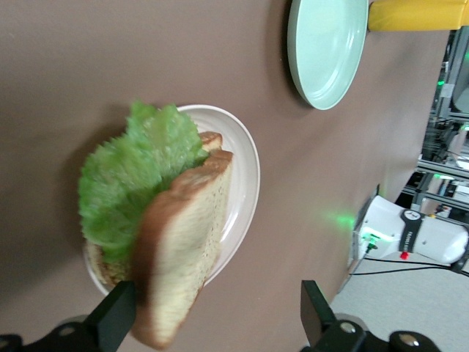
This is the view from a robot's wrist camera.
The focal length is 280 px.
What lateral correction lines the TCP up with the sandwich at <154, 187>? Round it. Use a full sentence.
With respect to the gripper tips, the lateral displacement of the sandwich is 4 centimetres to the left.
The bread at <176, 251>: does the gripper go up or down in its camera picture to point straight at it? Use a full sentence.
To aim directly at the bread at <176, 251>, the end effector must shift, in its own camera frame, up.
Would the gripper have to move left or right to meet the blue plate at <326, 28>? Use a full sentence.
The blue plate is positioned to the gripper's right.
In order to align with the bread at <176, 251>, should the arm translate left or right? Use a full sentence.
In the photo, the bread at <176, 251> is found to the left of the gripper.
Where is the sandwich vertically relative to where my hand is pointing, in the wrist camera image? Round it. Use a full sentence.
In the gripper frame, the vertical correction needed to align with the sandwich is 5 centimetres up.
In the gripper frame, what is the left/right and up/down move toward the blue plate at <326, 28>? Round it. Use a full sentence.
To line the gripper up with the blue plate at <326, 28> in its own frame, it should move 13 centimetres to the right and 25 centimetres up.
